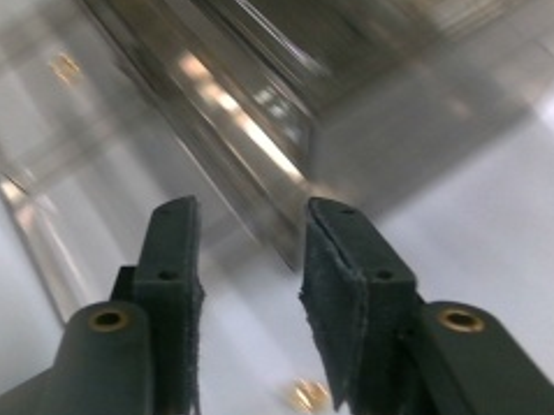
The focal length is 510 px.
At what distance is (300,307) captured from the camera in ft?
0.660

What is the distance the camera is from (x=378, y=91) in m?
0.126

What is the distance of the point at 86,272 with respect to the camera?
0.206m

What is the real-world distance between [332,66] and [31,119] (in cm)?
18.4

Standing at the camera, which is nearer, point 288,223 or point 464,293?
point 288,223

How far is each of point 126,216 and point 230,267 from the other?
0.172 ft

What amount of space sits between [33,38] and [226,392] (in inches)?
8.63

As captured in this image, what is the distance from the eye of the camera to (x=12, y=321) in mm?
199

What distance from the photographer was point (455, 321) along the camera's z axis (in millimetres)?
75

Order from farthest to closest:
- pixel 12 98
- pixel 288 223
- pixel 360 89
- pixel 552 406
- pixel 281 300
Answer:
pixel 12 98
pixel 281 300
pixel 288 223
pixel 360 89
pixel 552 406

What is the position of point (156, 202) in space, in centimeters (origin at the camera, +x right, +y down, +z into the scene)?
(-5.4, -0.2, 22.0)

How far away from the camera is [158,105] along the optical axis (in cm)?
23.6

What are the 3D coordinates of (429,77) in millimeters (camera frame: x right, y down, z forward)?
(39, -34, 138)

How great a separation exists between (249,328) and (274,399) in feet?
0.092

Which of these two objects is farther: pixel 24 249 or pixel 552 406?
pixel 24 249

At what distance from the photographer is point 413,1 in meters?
0.132

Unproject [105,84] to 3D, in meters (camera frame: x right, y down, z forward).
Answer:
(-0.089, -0.064, 0.251)

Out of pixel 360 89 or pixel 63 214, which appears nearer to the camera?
pixel 360 89

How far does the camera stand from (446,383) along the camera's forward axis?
0.209 feet

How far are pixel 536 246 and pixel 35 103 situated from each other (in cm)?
24.0

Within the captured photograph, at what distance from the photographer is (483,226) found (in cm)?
21.8

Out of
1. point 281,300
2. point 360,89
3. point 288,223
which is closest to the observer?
point 360,89

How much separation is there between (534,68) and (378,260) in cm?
14.4
